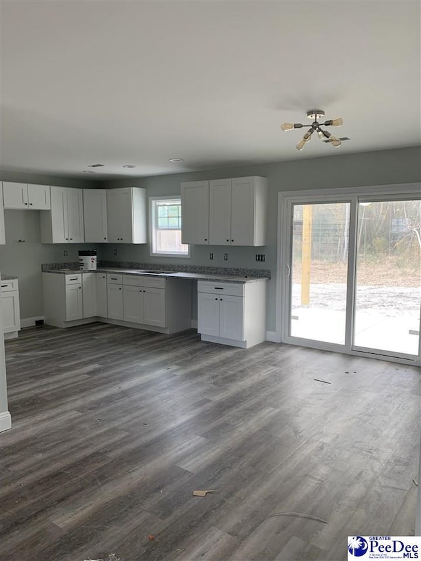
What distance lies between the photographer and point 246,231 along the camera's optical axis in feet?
19.0

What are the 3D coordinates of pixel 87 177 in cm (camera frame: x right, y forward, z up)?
(-219, 752, 183)

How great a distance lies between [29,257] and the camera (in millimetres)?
7090

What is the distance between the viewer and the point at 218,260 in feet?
21.5

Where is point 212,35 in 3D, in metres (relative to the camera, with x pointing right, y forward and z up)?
(0.01, 2.10, 1.21)

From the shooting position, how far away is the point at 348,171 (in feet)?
17.1

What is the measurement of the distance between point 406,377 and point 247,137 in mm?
3048

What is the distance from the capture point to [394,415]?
363 centimetres

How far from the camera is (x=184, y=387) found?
170 inches

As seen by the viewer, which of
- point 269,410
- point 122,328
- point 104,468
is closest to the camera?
point 104,468

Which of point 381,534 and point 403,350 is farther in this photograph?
point 403,350

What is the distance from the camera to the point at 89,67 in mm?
2496

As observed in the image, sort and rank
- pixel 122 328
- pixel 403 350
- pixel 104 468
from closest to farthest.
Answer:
pixel 104 468, pixel 403 350, pixel 122 328

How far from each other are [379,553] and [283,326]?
13.1 feet

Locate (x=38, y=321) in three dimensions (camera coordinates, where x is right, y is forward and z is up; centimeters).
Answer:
(-294, 724, -70)

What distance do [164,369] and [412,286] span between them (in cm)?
302

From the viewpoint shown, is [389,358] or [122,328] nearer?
[389,358]

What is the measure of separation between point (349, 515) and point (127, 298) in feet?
17.0

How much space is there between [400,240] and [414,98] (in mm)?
2207

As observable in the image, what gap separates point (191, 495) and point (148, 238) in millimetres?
5408

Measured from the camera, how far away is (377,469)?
282cm

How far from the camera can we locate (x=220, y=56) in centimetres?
234

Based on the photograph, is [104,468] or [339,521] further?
[104,468]
